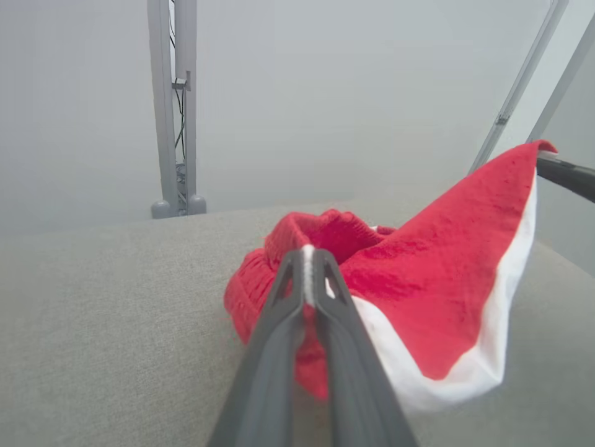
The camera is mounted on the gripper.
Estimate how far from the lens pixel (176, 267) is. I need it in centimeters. 31.8
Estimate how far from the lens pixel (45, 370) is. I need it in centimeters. 20.9
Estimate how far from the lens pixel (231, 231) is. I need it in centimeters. 39.5
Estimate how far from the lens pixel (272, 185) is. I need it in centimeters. 76.2
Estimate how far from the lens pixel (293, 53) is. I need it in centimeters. 61.1
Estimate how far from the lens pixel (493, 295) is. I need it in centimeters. 15.0
